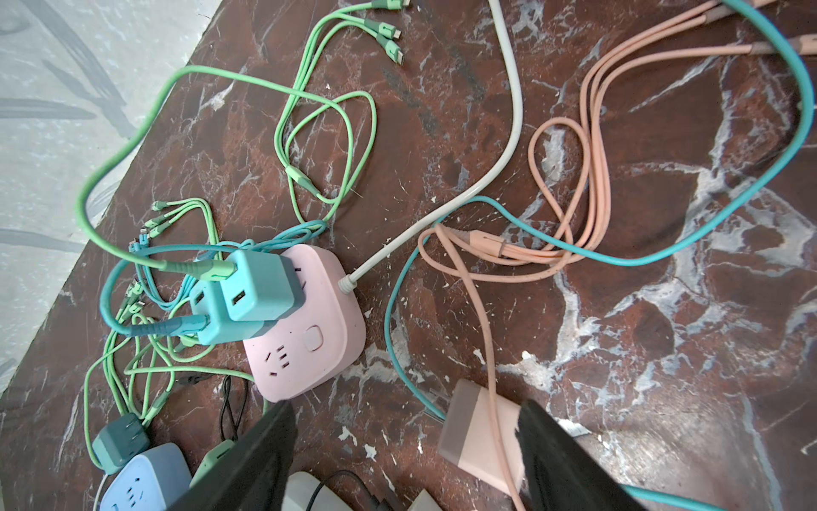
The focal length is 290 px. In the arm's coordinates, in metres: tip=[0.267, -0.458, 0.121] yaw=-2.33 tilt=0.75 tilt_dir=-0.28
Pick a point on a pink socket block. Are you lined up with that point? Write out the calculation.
Pink socket block: at (313, 343)
Going straight down, the gripper lands at: (467, 364)
Gap right in the image: about -0.105 m
Gap up in the image: about 0.012 m
Image right, in the arm's axes = (cos(yaw), sin(yaw)) = (cos(-2.33), sin(-2.33)) = (-0.688, -0.725)
Image up, in the arm's axes = (-sin(yaw), cos(yaw)) = (0.725, -0.688)
Move = gap right * image right + gap up * image up = -0.105 * (-0.688, -0.725) + 0.012 * (0.725, -0.688) = (0.081, 0.068) m
Target = tip + move = (0.267, -0.458) + (0.081, 0.068) = (0.348, -0.390) m
Length of the move = sqrt(0.081^2 + 0.068^2) = 0.106 m
Lined up (within 0.02 m)? 0.106 >= 0.02, so no
